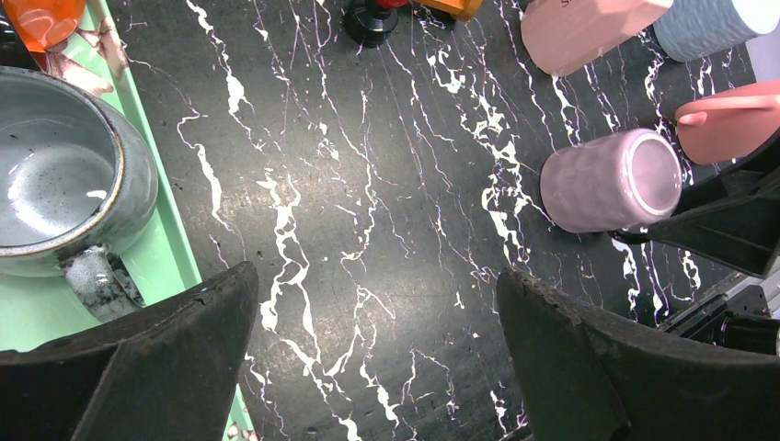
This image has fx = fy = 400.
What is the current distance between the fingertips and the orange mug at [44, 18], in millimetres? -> 239 mm.
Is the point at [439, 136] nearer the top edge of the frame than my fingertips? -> Yes.
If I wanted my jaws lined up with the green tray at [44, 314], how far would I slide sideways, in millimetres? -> Left 195 mm.
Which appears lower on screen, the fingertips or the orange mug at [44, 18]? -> The fingertips.
